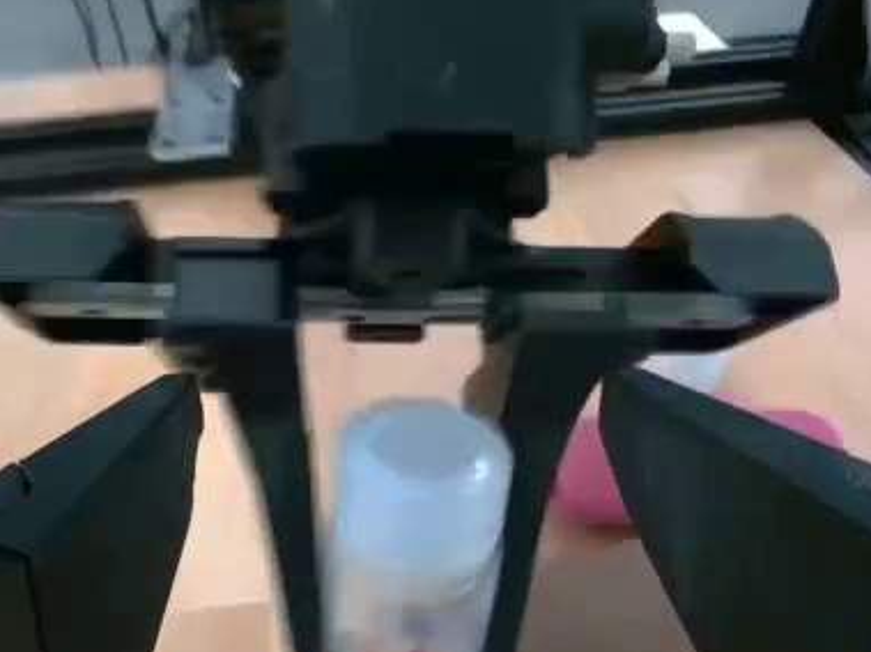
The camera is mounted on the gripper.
To line the gripper up with the white bottle @ (444, 492), it should move 0.7cm to the right and 1.8cm down.
The camera sees the white bottle @ (444, 492) at a depth of 11.6cm.
